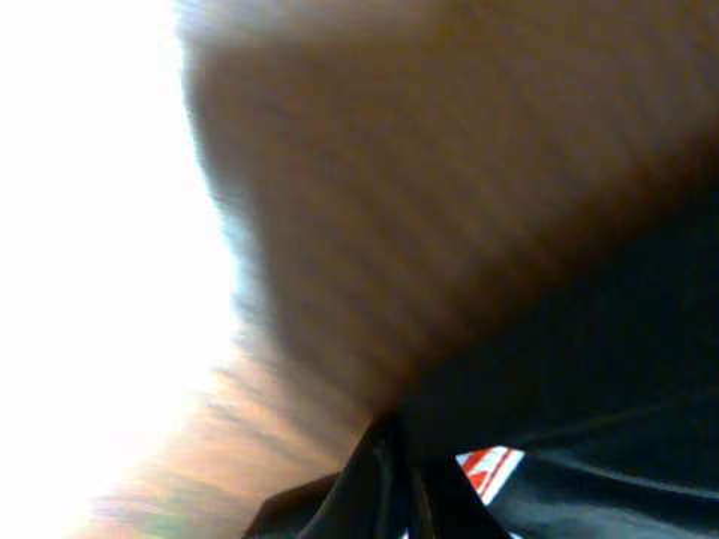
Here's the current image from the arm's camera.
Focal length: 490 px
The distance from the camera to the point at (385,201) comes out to 6.6cm.
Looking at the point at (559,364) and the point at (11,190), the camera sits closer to the point at (11,190).
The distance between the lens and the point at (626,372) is 10.5cm.
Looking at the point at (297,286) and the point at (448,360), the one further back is the point at (448,360).
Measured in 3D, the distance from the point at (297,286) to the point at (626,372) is 7.9cm.
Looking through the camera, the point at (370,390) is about 8.9cm away.
